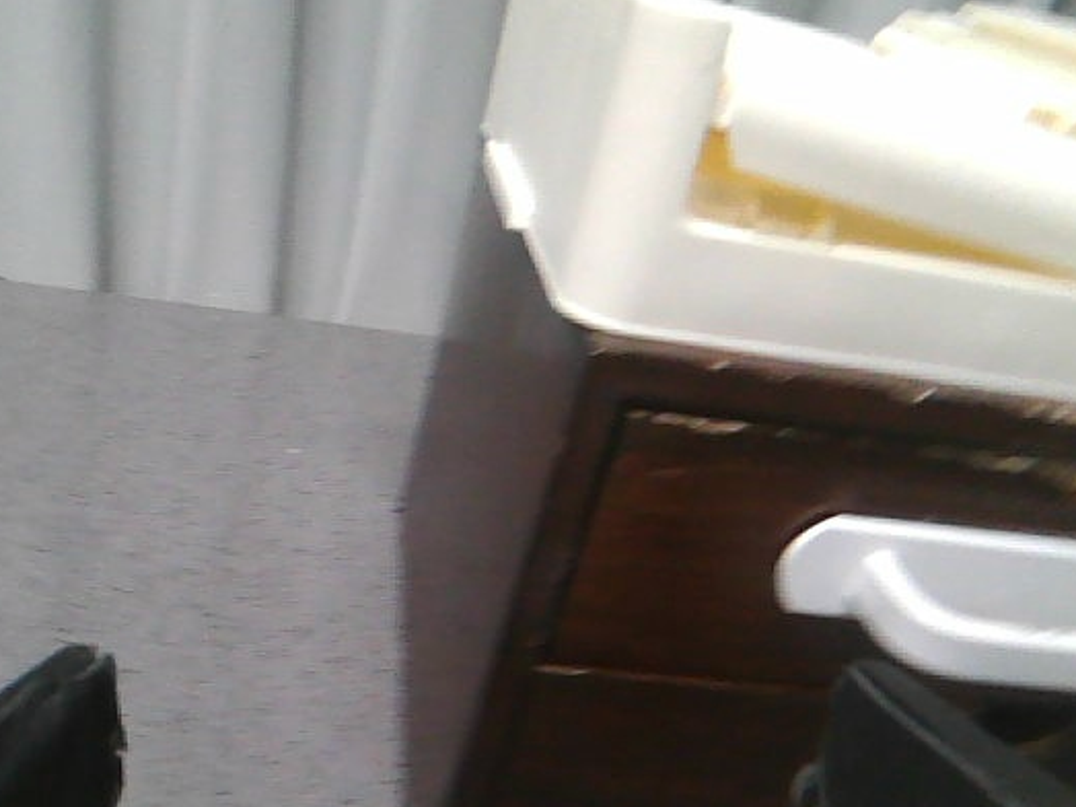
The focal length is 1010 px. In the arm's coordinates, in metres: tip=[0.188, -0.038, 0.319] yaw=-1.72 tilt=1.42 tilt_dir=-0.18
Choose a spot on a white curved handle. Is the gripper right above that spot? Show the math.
White curved handle: at (883, 575)
Spot straight below the gripper: below the image
Error right in the image ≈ 0.120 m
Error up in the image ≈ 0.129 m
Image right, in the arm's axes = (cos(yaw), sin(yaw)) = (cos(-1.72), sin(-1.72)) = (-0.149, -0.989)
Image up, in the arm's axes = (-sin(yaw), cos(yaw)) = (0.989, -0.149)
Move = error right × image right + error up × image up = 0.120 × (-0.149, -0.989) + 0.129 × (0.989, -0.149) = (0.110, -0.138) m
Target = tip + move = (0.188, -0.038) + (0.110, -0.138) = (0.298, -0.176) m
Distance to move = √(0.110² + (-0.138)²) = 0.176 m
Lined up (within 0.02 m)? 0.176 ≥ 0.02, so no
